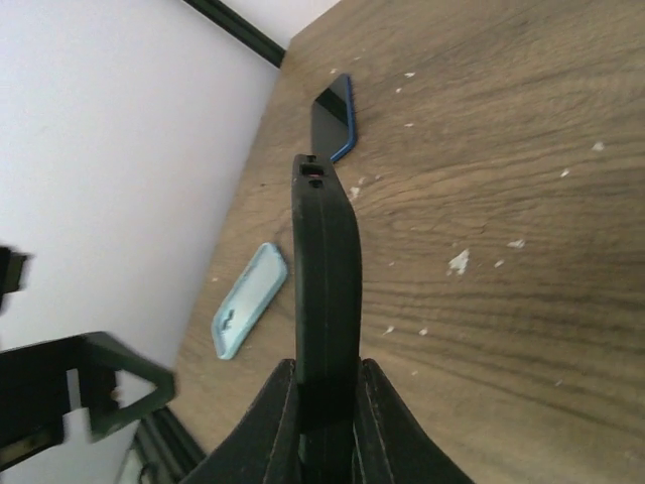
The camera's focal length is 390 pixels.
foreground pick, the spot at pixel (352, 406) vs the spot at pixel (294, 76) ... spot at pixel (352, 406)
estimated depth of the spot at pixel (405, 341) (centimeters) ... 30
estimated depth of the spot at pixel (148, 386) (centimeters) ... 68
